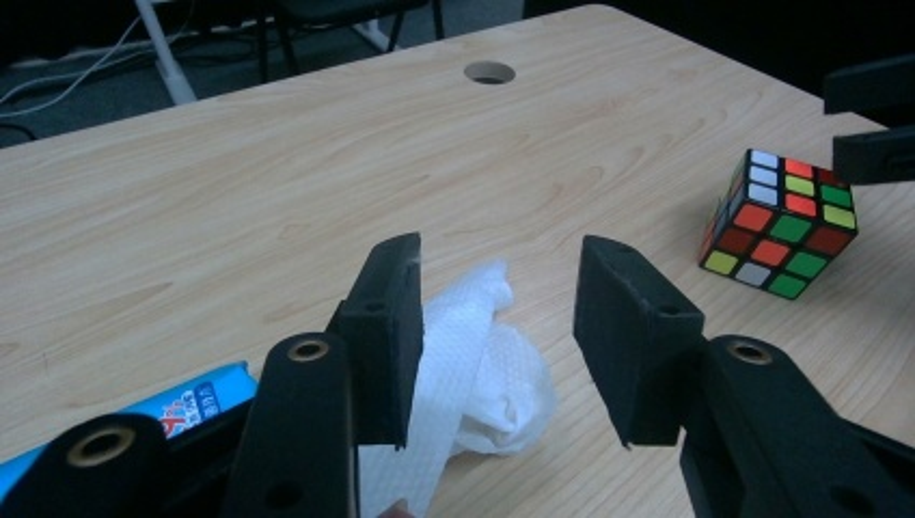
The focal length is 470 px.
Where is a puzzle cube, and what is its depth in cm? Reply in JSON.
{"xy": [782, 223], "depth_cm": 24.6}
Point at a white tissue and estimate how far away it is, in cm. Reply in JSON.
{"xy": [484, 398], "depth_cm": 19.3}
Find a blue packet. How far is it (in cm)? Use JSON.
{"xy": [221, 389], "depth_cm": 15.6}
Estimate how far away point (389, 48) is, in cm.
143.4
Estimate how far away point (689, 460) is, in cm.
7.3
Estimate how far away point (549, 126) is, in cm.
39.0
